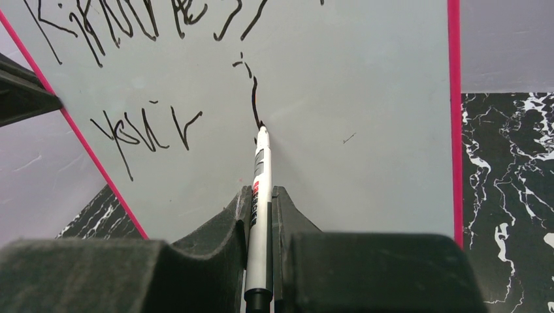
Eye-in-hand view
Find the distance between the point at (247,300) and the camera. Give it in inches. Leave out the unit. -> 3.4
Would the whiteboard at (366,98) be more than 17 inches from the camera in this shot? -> no
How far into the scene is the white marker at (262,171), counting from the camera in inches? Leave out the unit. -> 6.1
